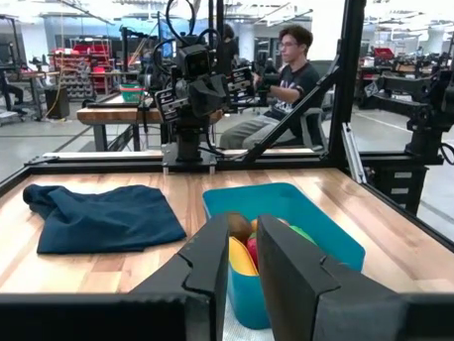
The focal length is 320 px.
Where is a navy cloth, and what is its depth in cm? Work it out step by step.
Position in the image: (120, 220)
Edge pixels: (45, 219), (176, 219)
Size in pixels = 176 − 45 = 131 px
Physical size ≈ 19.7 cm
Distance = focal length × physical size ÷ size in pixels = 320 × 19.7 ÷ 131 = 48.1 cm
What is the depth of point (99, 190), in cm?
65.0
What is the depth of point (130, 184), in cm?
68.2
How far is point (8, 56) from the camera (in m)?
5.036
